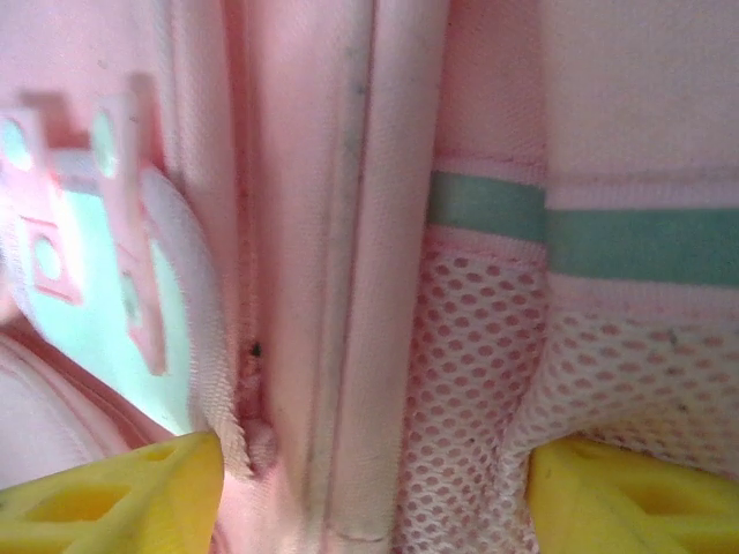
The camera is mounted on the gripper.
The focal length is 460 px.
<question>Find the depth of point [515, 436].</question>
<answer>8.0 cm</answer>
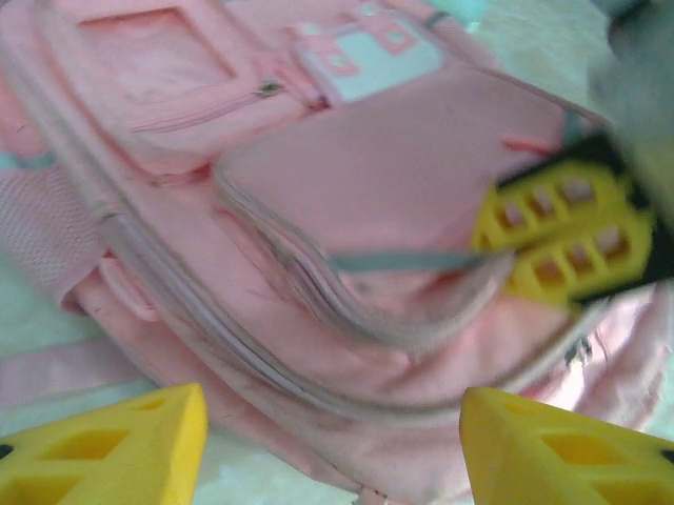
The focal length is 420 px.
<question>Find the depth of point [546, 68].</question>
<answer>49.0 cm</answer>
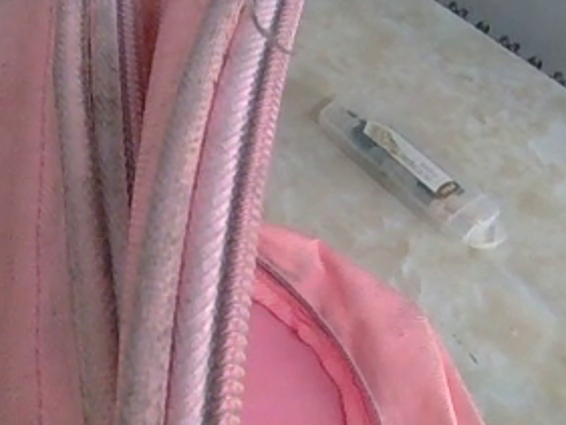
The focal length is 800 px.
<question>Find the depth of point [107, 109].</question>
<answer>10.0 cm</answer>
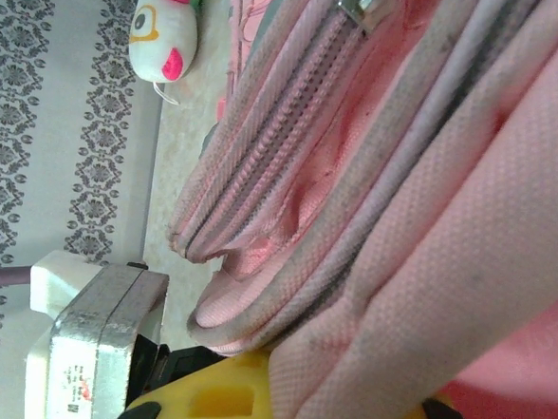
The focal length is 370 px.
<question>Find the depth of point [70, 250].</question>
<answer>58.7 cm</answer>
